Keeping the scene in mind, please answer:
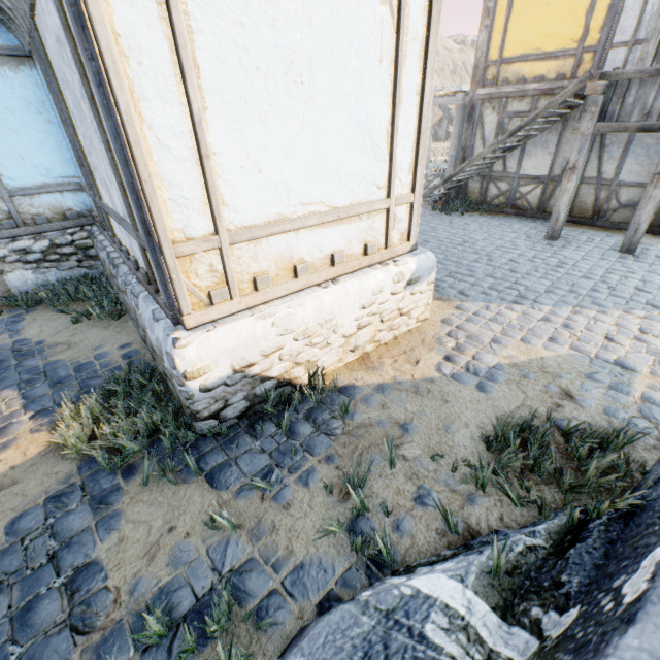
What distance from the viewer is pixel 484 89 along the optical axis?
889 centimetres

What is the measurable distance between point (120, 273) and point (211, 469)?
2778mm

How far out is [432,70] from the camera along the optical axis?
331cm

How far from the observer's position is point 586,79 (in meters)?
6.13

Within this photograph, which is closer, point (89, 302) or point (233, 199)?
point (233, 199)

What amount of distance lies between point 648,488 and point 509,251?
5.78 meters

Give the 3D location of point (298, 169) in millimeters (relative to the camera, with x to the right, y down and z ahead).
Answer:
(-274, -1398, 2877)

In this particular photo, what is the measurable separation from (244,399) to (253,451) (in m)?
0.49

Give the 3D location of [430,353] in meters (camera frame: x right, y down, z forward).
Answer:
(1.24, 0.29, 4.06)

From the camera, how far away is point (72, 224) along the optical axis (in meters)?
5.89

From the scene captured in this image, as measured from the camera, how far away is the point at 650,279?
5.61 meters

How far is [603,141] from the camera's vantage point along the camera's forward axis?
7.62m

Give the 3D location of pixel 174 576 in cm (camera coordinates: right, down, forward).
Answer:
(-100, 159, 212)

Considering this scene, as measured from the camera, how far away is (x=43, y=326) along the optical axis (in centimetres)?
496

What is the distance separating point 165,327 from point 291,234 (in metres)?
1.39

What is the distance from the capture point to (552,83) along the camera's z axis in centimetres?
786

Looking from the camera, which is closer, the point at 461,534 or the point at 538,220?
the point at 461,534

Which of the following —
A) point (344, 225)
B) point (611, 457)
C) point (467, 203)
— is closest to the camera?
point (611, 457)

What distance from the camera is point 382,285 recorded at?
149 inches

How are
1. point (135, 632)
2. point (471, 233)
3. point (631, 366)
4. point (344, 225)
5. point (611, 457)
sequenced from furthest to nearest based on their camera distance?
point (471, 233) > point (631, 366) > point (344, 225) > point (611, 457) > point (135, 632)

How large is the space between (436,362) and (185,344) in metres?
2.75

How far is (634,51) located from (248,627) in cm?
1119

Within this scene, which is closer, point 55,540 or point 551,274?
point 55,540
